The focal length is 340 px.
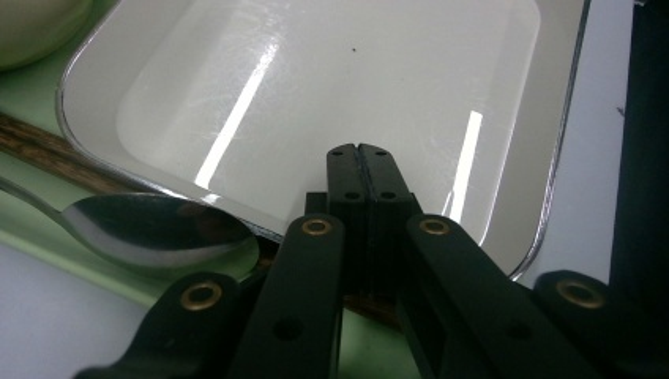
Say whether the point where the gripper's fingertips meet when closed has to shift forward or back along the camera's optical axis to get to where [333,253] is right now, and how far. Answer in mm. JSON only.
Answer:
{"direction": "back", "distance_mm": 39}

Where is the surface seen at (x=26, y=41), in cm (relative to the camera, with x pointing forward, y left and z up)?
(11.6, 10.5, 5.0)

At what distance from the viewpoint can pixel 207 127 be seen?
0.125 m

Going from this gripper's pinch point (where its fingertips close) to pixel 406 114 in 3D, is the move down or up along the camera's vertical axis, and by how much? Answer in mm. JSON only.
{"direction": "up", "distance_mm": 24}

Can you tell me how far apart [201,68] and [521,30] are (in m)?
0.132

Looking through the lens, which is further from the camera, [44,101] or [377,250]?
[44,101]

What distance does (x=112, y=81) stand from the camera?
0.130 metres

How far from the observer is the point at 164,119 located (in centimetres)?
12.6

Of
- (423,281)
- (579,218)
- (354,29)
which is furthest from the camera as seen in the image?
(354,29)

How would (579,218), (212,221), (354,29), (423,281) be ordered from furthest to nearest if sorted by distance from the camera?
1. (354,29)
2. (579,218)
3. (212,221)
4. (423,281)

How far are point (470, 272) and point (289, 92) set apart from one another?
3.75 inches

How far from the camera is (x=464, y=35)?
14.1 centimetres

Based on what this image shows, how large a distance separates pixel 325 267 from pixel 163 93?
10.4cm

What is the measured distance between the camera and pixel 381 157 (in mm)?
102

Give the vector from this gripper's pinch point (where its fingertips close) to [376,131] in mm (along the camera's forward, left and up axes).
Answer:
(18, -11, 17)

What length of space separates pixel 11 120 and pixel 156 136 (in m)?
0.048

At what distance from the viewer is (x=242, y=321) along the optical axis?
6.2 centimetres

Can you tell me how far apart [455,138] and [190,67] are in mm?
105

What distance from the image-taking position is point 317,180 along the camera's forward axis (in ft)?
0.391

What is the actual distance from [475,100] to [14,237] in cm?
16.1

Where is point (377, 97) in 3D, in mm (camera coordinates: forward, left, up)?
(131, -16, 35)

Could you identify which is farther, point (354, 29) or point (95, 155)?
point (354, 29)

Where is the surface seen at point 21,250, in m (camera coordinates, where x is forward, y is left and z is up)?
(0.103, 0.094, -0.018)

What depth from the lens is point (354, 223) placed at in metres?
0.084

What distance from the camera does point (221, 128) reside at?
0.125m

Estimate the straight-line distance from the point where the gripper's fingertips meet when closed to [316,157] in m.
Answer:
0.020

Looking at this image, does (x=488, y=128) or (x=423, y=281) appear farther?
(x=488, y=128)
